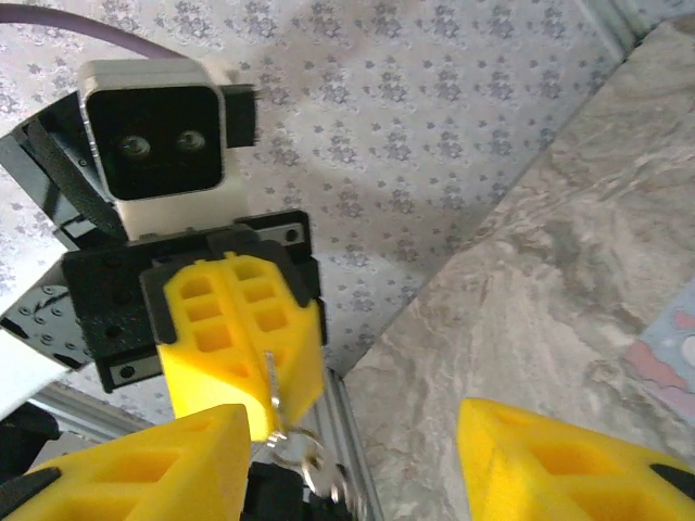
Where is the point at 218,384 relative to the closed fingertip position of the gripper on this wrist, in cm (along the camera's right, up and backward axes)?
(-3.7, 0.1, -2.4)

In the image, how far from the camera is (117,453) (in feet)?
0.229

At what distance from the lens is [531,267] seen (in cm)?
51.7

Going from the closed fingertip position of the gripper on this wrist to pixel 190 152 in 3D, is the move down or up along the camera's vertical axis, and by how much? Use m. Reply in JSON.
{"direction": "up", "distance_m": 0.075}

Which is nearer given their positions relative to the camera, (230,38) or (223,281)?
(223,281)

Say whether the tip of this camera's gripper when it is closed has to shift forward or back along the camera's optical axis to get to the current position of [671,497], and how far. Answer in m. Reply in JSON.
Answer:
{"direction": "back", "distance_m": 0.038}

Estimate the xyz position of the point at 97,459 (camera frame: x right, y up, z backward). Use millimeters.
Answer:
(-40, -32, -67)

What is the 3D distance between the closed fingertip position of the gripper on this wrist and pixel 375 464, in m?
0.493

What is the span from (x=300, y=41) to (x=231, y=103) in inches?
19.44

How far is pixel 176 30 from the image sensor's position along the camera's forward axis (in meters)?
0.547

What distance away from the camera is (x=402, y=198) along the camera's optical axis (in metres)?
0.689

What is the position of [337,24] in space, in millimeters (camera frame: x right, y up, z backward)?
(-16, 327, -581)

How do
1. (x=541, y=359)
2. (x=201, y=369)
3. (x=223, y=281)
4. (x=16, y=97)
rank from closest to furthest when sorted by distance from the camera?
(x=201, y=369)
(x=223, y=281)
(x=541, y=359)
(x=16, y=97)

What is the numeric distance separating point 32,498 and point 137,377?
0.443ft

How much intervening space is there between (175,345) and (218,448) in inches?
2.29

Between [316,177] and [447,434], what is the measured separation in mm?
402

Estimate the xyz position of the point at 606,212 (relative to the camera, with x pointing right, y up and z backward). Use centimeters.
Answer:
(29.1, 5.5, -47.5)

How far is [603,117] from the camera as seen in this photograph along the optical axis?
22.45 inches

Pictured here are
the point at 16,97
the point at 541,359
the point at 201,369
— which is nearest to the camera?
the point at 201,369

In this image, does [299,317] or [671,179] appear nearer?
[299,317]

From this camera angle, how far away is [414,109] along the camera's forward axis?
0.642 m

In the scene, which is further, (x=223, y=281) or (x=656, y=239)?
(x=656, y=239)

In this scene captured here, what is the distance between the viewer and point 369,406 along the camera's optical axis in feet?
1.997

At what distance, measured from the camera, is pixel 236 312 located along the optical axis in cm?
13.6

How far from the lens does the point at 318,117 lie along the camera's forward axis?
62.0 cm

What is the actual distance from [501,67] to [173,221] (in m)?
0.627

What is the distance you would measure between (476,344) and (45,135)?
1.523 feet
